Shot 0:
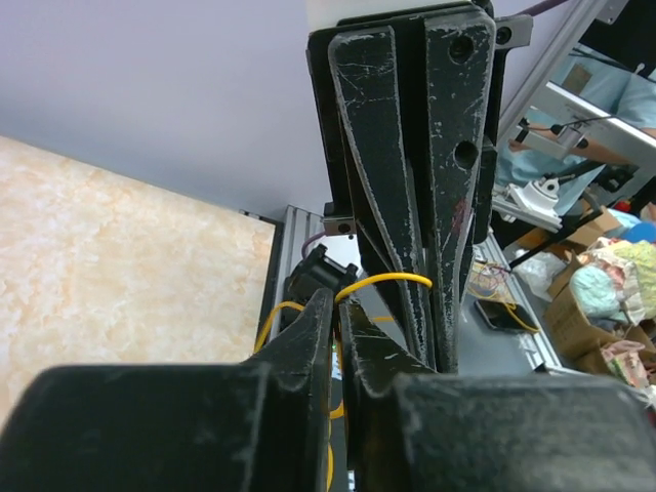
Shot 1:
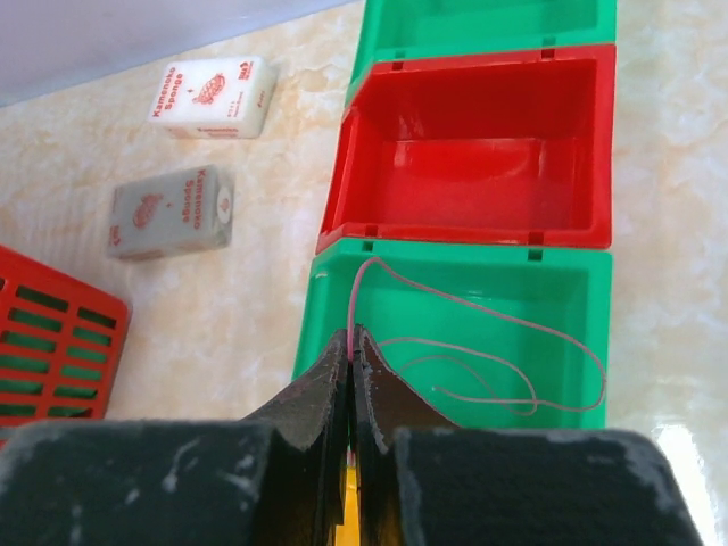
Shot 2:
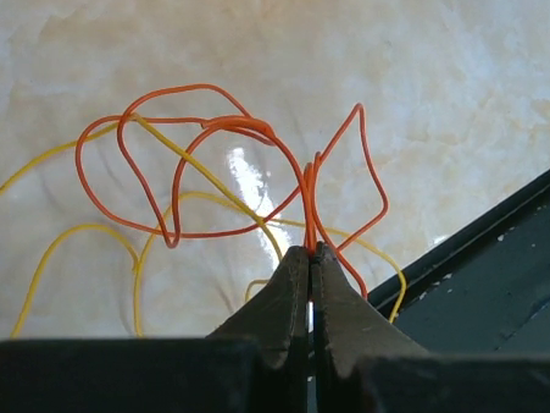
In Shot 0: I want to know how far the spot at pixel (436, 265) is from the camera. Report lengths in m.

0.132m.

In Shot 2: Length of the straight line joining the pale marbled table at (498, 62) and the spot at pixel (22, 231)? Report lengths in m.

0.304m.

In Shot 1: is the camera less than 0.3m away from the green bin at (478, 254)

Yep.

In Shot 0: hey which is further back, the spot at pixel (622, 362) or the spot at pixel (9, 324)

The spot at pixel (622, 362).

